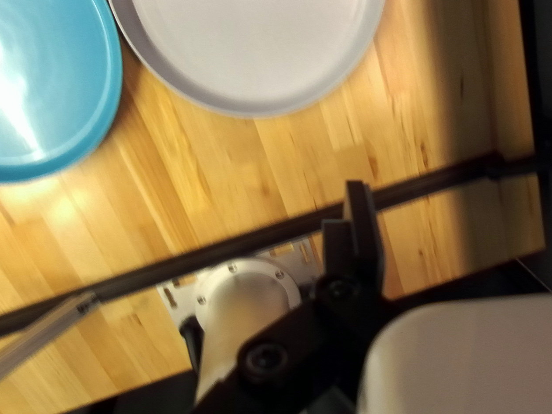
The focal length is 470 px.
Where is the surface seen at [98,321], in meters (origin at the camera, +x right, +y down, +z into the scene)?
(-0.209, 0.136, 0.571)

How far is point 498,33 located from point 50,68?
0.45m

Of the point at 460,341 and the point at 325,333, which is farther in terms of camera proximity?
the point at 325,333

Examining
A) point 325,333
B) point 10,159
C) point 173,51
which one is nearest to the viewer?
point 325,333

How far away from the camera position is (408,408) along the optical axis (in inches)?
2.48

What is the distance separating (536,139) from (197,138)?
1.265 ft

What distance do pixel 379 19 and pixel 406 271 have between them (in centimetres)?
30.0

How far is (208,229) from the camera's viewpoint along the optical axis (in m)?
0.54

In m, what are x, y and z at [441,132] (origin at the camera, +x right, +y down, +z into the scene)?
(0.184, -0.083, 0.507)

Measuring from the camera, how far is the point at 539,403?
6.0 centimetres

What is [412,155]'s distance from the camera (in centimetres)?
51.5

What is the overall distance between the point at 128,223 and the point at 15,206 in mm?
114

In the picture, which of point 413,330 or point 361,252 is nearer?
point 413,330

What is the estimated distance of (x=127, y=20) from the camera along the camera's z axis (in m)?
0.43

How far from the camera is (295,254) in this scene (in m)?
0.55

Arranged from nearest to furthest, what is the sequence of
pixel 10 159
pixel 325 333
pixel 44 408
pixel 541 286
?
pixel 325 333
pixel 10 159
pixel 44 408
pixel 541 286

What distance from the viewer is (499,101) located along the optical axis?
1.624 ft

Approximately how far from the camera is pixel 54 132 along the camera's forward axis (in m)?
0.48

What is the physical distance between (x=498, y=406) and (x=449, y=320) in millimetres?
16

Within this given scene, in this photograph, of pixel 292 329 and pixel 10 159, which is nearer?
pixel 292 329

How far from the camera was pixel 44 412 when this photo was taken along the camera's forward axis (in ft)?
2.03

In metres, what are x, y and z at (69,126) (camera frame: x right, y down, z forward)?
(-0.202, -0.080, 0.476)
